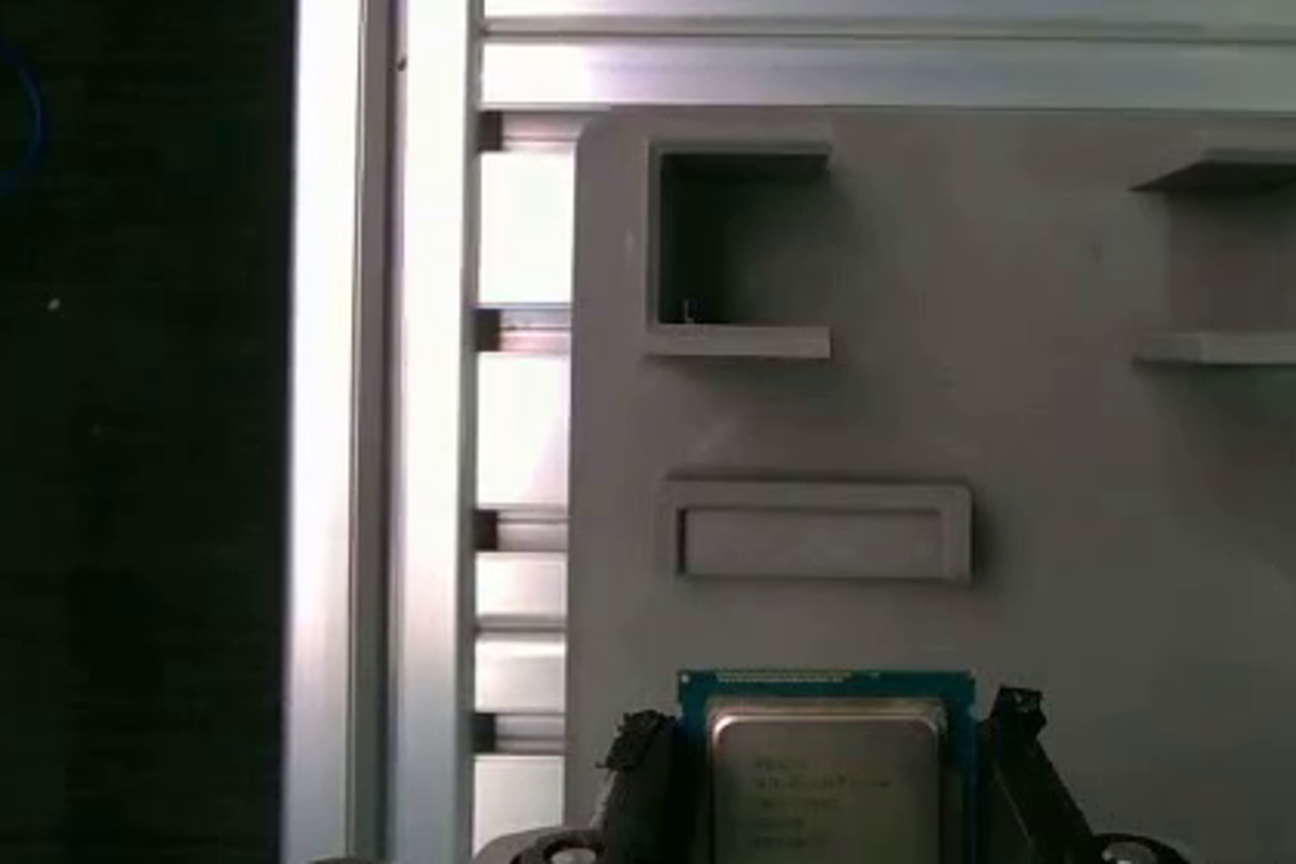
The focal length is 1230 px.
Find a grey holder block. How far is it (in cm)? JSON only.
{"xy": [1282, 220], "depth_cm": 23.2}
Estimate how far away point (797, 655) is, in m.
0.238
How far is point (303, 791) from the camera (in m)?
0.244
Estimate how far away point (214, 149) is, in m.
1.106
